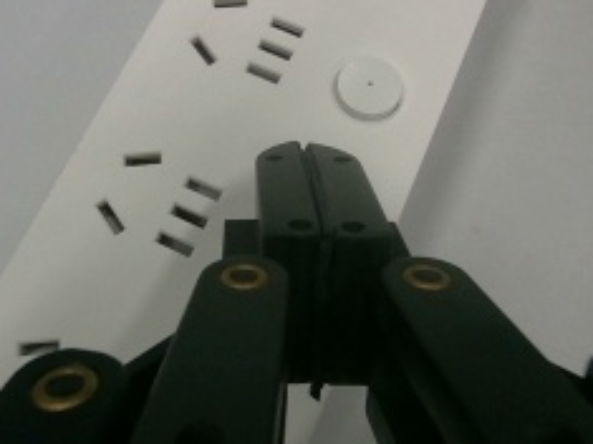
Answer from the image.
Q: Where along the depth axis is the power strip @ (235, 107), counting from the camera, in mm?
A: approx. 119 mm
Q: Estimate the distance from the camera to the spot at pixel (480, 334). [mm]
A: approx. 65 mm
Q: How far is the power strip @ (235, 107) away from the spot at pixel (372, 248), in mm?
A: approx. 54 mm
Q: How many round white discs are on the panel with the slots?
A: There is one round white disc.
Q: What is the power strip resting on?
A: A plain, light grey surface
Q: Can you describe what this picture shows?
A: A black robotic gripper with closed fingers hovers over a white power strip with socket slots and a round button on a plain pale surface.
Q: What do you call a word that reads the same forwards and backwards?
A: A palindrome
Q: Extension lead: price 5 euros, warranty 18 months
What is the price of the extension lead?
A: 5 euros
